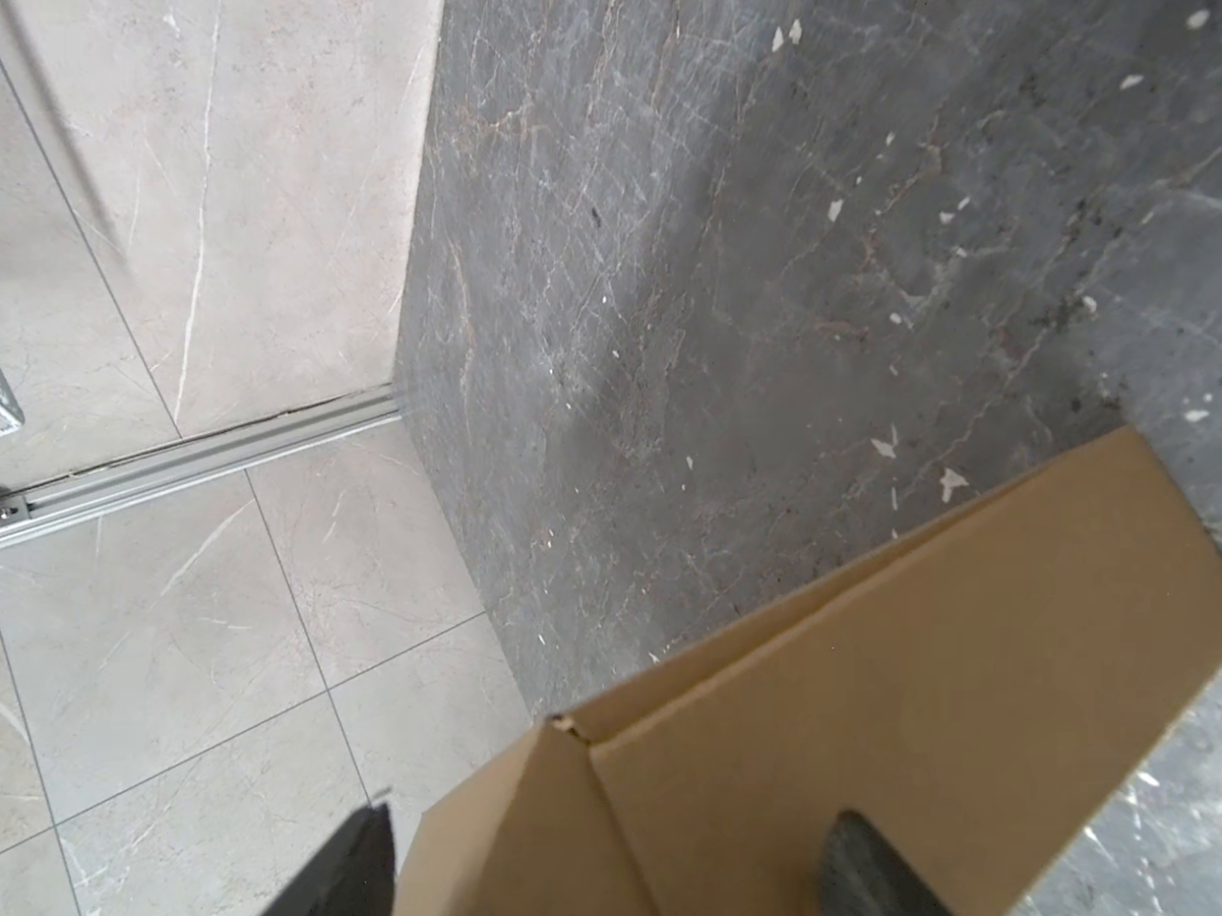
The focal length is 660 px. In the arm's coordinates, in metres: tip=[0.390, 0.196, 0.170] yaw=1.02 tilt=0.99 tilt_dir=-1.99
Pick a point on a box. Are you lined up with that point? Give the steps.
Box: pixel (880, 721)
Spot straight below the gripper: (616, 840)
Error right in the picture ≈ 0.007 m
Error up in the picture ≈ -0.003 m
Picture right, in the arm's axes = (cos(yaw), sin(yaw)) = (cos(1.02), sin(1.02)) = (0.523, 0.852)
Picture up, in the arm's axes = (-sin(yaw), cos(yaw)) = (-0.852, 0.523)
Move = error right × picture right + error up × picture up = 0.007 × (0.523, 0.852) + (-0.003) × (-0.852, 0.523) = (0.006, 0.004) m
New position = tip + move = (0.390, 0.196) + (0.006, 0.004) = (0.396, 0.200) m
Distance to move = √(0.006² + 0.004²) = 0.007 m
Lined up (within 0.02 m)? 0.007 < 0.02, so yes
